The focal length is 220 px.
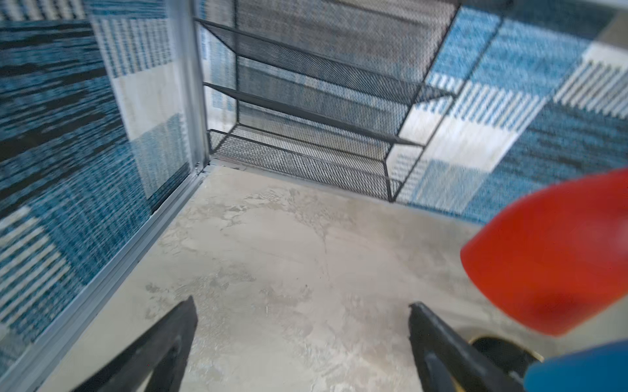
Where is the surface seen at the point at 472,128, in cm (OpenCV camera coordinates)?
(33.3, -11.2, 42.8)

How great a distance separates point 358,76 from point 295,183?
0.769 ft

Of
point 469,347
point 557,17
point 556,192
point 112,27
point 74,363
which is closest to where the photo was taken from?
point 469,347

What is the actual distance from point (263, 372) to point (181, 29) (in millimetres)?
488

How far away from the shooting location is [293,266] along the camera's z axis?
0.336m

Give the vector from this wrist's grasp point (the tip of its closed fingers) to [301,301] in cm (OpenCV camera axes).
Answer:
(0.0, 9.1, 20.4)

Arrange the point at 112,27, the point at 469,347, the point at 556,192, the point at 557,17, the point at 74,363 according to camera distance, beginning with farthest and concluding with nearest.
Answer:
1. the point at 557,17
2. the point at 112,27
3. the point at 74,363
4. the point at 556,192
5. the point at 469,347

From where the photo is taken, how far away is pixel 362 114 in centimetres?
43.3

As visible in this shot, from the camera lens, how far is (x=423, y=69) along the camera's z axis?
0.383 metres

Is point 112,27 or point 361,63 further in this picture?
point 361,63

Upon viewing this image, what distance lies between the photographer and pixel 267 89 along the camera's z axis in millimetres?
431

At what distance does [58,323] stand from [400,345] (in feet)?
1.346

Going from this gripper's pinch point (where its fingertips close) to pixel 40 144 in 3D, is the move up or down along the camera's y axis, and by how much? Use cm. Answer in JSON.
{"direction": "up", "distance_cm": 9.4}

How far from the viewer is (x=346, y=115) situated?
1.435 feet

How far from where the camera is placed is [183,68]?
1.340 ft

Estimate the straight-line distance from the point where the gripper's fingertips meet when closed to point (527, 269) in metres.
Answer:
0.176

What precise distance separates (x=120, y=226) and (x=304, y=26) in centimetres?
42.9

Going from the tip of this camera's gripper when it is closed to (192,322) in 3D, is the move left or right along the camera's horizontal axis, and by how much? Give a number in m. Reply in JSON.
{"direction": "left", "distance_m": 0.046}

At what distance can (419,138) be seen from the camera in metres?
0.451

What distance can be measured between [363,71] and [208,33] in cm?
28.3

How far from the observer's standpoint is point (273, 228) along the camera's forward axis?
0.384m

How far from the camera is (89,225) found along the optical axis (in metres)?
0.297

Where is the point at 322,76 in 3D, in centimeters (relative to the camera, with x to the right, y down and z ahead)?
(3.9, -19.7, 41.0)

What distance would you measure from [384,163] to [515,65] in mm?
249

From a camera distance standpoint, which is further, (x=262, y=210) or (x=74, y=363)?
(x=262, y=210)

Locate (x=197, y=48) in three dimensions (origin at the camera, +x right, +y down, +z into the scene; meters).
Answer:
(-0.188, -0.239, 0.399)
